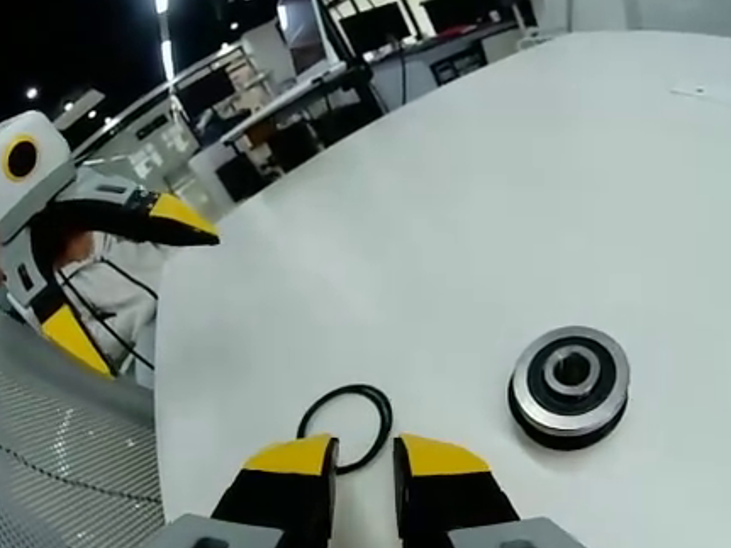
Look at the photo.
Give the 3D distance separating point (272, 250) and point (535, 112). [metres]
~0.314 metres.
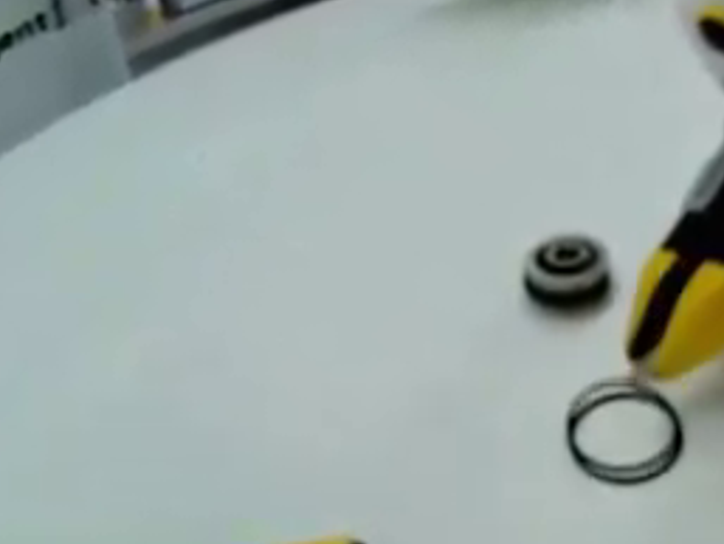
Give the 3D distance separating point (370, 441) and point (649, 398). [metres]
~0.115 metres.
